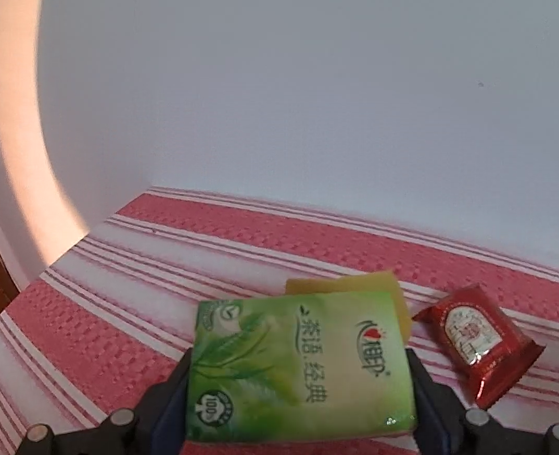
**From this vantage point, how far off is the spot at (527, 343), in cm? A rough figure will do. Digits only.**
14

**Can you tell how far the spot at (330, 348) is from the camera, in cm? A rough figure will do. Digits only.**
9

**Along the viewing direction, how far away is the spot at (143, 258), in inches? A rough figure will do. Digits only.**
11

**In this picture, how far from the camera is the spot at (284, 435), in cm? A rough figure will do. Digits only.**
8

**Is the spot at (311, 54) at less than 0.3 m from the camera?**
yes

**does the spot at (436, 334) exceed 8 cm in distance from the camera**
yes

